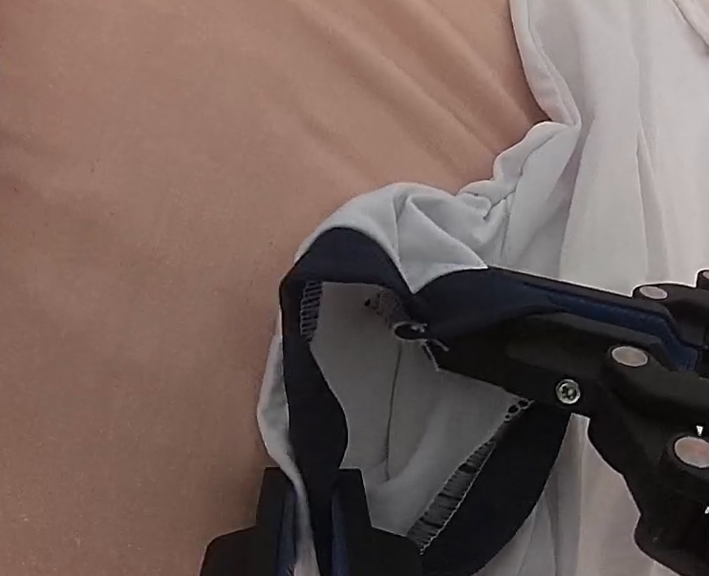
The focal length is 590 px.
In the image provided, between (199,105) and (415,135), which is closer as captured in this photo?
(199,105)

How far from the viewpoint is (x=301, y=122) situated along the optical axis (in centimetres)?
13.2

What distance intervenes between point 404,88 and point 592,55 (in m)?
0.072

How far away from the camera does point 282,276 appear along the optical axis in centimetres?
12.4

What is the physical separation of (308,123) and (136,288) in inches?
2.19

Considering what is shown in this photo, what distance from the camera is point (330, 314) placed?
124mm

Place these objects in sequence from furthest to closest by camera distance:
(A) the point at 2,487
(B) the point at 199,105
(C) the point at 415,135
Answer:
(C) the point at 415,135
(B) the point at 199,105
(A) the point at 2,487

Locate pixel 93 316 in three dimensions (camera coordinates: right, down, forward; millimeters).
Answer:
(-48, 5, 101)

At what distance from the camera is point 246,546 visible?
9.0 cm

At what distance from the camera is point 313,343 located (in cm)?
12.1

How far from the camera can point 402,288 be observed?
11.8 centimetres

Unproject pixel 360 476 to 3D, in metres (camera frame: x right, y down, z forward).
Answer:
(0.002, 0.038, 0.114)

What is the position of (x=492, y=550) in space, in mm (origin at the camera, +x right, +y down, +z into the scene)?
(32, 58, 121)

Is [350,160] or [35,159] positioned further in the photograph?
[350,160]

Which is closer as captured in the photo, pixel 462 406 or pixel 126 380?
pixel 126 380

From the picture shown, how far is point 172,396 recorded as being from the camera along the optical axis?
0.353ft

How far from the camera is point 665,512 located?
3.07 inches

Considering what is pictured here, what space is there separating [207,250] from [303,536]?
0.198 feet

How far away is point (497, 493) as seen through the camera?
0.124 metres

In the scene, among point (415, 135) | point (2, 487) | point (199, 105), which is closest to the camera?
point (2, 487)

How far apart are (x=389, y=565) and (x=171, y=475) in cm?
4.5

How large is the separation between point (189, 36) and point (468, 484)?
0.117 meters
